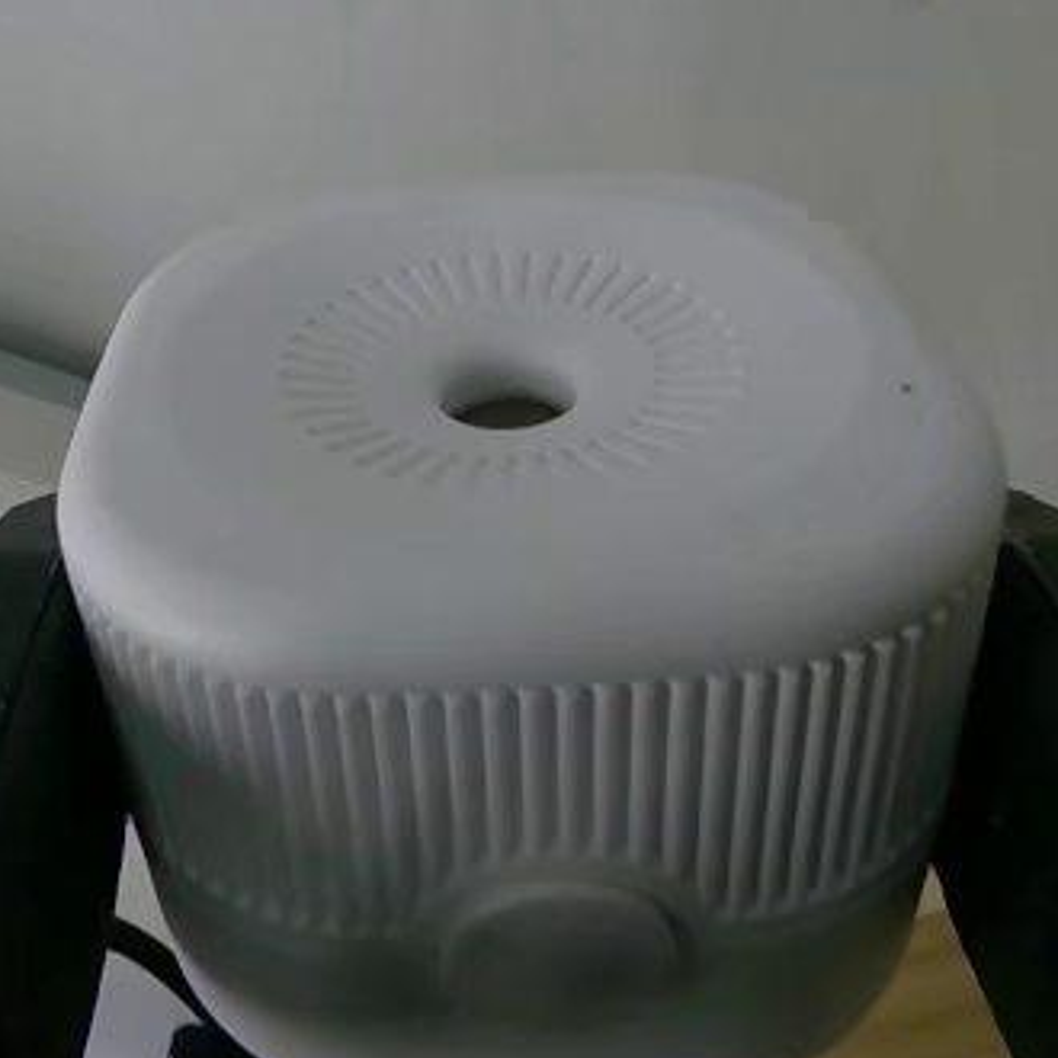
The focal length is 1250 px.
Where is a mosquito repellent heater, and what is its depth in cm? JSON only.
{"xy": [520, 472], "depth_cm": 7.2}
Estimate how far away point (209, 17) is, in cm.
21.6
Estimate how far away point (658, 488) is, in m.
0.070
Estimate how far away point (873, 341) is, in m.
0.080
